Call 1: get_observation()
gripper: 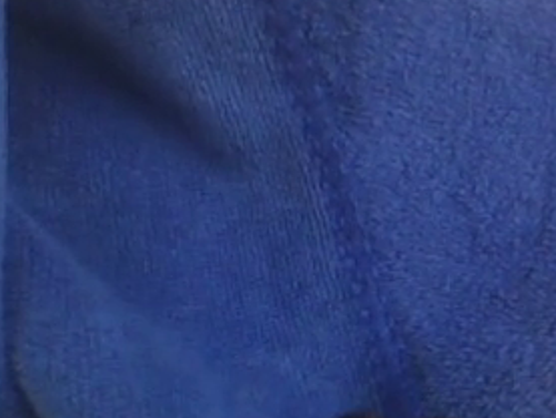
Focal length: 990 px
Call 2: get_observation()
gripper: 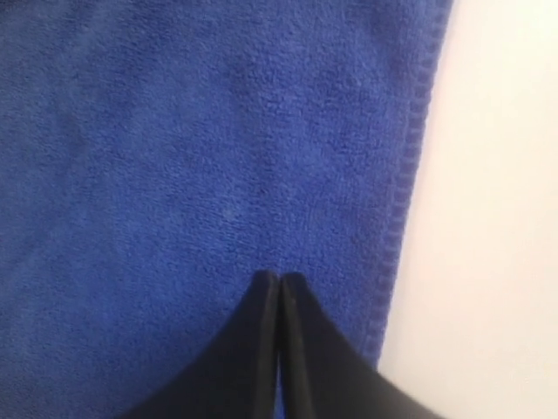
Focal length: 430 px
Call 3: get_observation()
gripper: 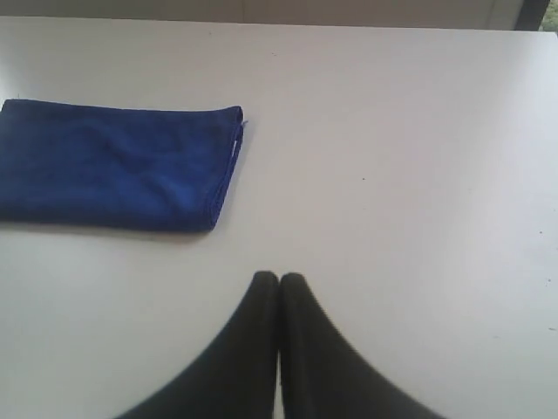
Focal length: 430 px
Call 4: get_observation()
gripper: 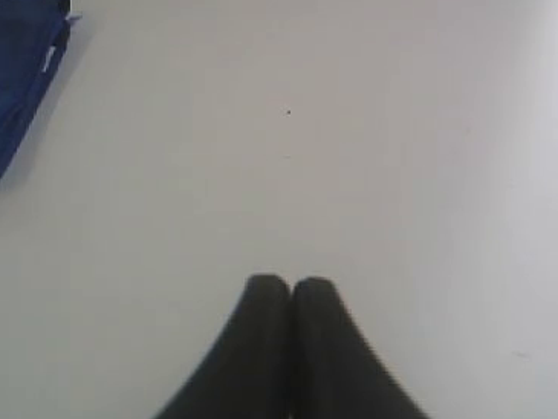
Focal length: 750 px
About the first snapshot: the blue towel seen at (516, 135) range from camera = 14.5 cm
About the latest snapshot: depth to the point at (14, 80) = 41.3 cm
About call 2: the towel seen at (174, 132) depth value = 14.2 cm
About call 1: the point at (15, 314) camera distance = 13.9 cm
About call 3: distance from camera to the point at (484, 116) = 50.3 cm
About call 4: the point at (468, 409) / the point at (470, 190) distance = 13.0 cm
